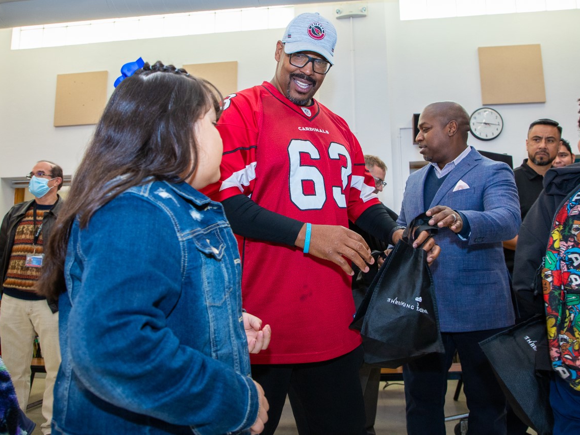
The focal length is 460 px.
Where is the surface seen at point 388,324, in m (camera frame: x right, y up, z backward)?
(0.35, -0.38, -1.64)

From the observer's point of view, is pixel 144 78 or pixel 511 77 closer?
pixel 144 78

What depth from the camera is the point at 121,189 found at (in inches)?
31.3

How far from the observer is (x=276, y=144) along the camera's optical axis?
1.64 m

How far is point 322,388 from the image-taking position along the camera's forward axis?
1.57 meters

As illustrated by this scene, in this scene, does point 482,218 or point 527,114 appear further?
point 527,114

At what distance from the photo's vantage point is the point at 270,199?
1635mm

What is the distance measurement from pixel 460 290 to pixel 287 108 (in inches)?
45.5

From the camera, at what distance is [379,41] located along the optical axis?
645 centimetres

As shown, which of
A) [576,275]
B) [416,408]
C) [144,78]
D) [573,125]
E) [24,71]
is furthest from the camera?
[24,71]

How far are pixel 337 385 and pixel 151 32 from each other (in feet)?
23.0

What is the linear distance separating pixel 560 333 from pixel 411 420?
3.36ft

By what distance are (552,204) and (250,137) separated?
3.47ft

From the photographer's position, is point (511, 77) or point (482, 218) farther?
point (511, 77)

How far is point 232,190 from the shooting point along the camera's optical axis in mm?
1542

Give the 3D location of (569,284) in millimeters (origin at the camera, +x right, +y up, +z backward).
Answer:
(843, -202, -1384)

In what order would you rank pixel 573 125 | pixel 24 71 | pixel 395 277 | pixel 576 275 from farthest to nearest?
pixel 24 71 → pixel 573 125 → pixel 395 277 → pixel 576 275

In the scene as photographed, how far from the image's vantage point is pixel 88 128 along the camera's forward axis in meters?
7.17

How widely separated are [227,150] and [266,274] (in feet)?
1.45

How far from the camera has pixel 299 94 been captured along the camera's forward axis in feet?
5.87

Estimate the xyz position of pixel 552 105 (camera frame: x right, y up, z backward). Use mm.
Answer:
(3570, 1521, -6245)

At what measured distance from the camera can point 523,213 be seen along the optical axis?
3.41 meters

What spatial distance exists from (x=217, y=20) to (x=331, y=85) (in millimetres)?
2132
